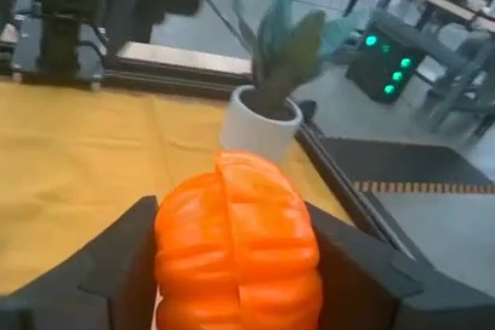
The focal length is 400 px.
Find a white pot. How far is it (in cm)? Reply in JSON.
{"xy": [261, 135], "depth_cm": 51.0}
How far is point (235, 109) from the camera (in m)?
0.523
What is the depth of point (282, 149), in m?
0.533
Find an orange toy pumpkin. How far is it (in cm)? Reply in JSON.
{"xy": [239, 284], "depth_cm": 7.5}
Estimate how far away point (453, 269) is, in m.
1.781
